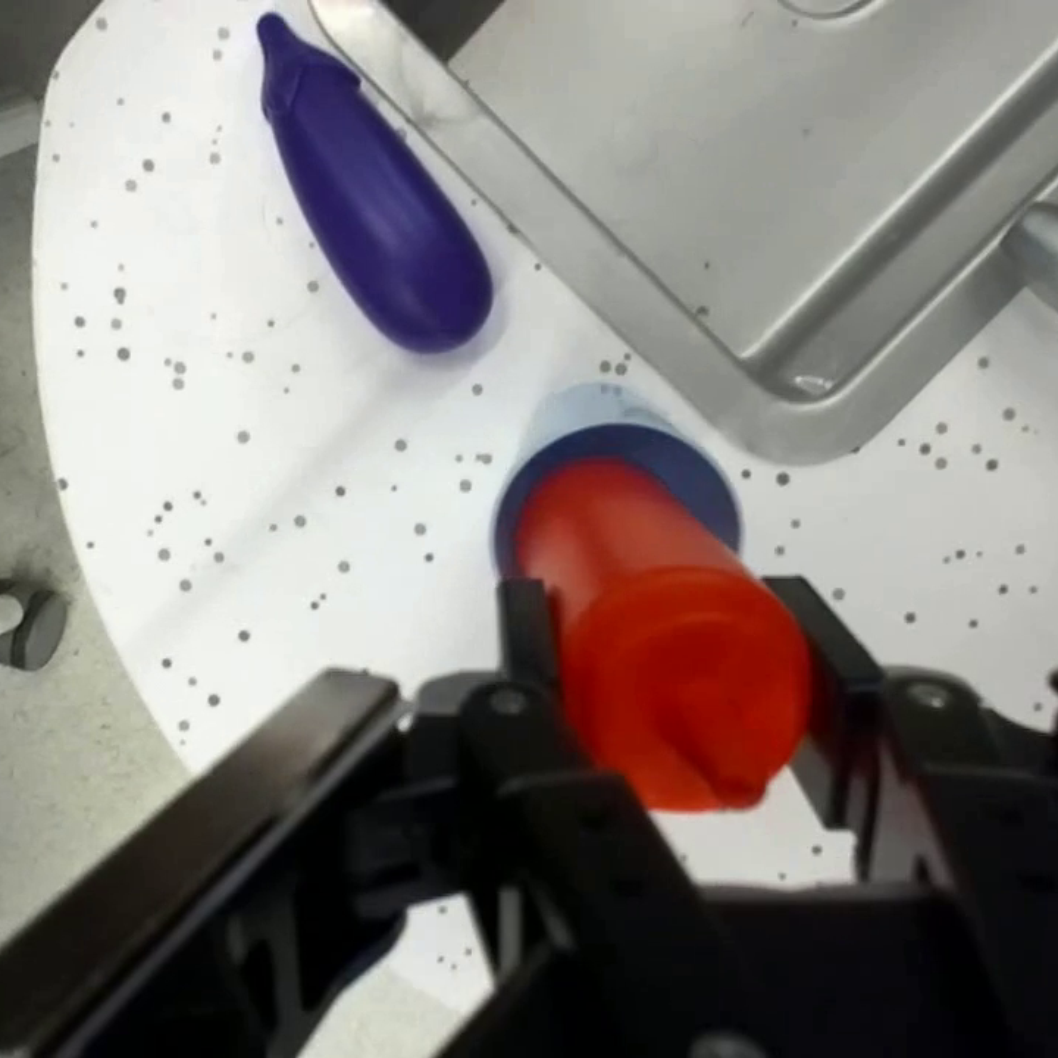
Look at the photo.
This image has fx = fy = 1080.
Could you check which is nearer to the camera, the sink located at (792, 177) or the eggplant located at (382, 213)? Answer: eggplant
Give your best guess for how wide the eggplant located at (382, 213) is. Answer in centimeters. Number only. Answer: 2.8
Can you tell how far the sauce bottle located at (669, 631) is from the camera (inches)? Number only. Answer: 5.5
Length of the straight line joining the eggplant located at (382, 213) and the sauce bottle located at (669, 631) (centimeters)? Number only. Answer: 13.7
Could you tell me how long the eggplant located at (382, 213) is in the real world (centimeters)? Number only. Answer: 7.9
